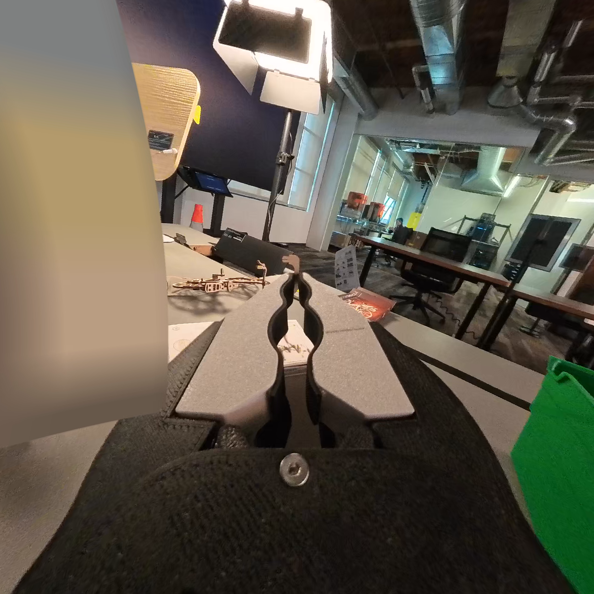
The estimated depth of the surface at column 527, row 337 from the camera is 3.24 m.
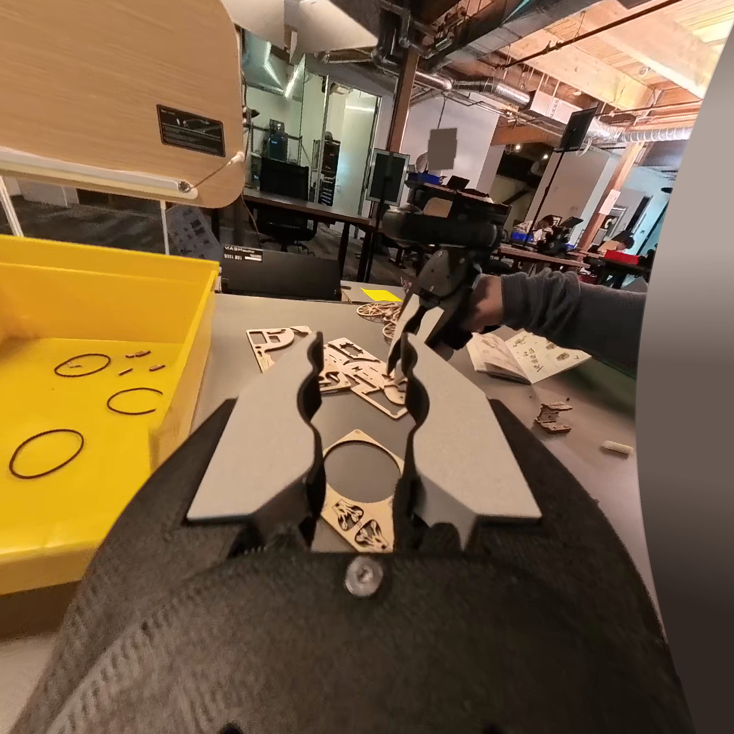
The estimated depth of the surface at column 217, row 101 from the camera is 0.38 m.
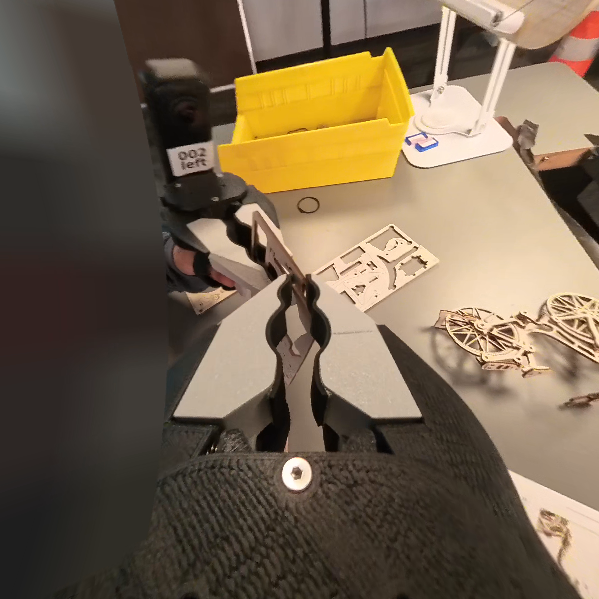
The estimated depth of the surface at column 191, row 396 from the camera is 0.07 m.
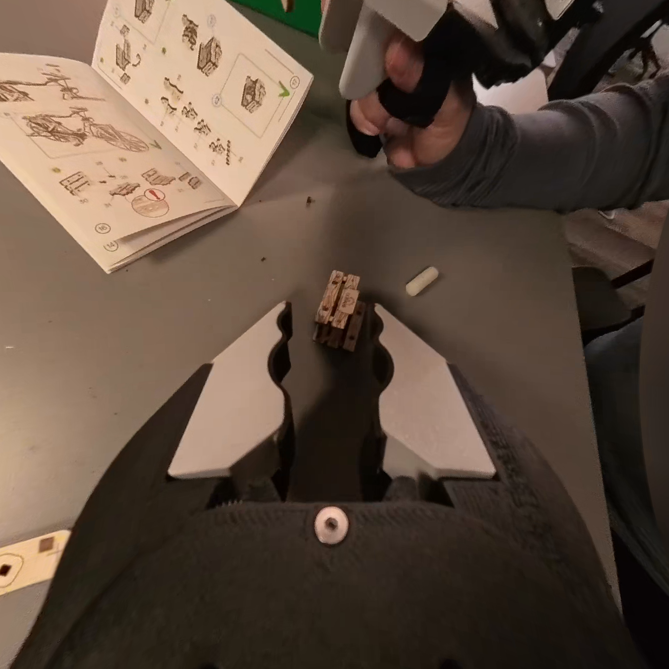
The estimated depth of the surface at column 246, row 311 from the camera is 0.16 m.
